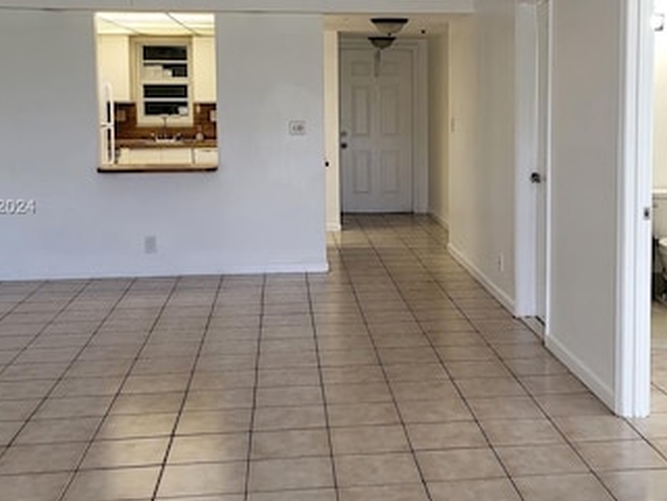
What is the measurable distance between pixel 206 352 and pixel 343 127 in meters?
6.20

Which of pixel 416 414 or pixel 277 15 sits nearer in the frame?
pixel 416 414

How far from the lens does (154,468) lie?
3370 millimetres

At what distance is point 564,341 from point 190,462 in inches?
78.7

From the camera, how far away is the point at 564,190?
14.3 ft

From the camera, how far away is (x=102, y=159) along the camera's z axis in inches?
275

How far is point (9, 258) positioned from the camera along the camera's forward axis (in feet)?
22.8

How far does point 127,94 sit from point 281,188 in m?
3.30

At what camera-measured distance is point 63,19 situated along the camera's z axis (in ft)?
21.8

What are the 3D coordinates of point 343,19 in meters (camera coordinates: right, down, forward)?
(0.09, -1.99, 7.82)

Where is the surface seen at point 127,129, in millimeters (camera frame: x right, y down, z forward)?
(-2121, -1261, 9715)

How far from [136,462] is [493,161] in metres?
3.33

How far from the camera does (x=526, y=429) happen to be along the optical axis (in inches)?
142

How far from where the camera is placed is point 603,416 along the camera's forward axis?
370 cm

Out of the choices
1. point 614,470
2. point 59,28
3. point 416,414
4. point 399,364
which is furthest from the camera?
point 59,28

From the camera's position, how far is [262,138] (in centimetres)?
694

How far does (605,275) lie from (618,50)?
95cm

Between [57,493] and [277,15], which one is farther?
[277,15]

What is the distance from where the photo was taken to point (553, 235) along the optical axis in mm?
4561

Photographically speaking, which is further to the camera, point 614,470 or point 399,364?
point 399,364

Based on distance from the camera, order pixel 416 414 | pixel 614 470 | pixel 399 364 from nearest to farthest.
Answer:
pixel 614 470 → pixel 416 414 → pixel 399 364

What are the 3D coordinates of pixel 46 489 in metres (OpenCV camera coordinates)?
(-0.96, 0.80, 3.23)

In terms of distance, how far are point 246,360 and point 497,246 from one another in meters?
2.03
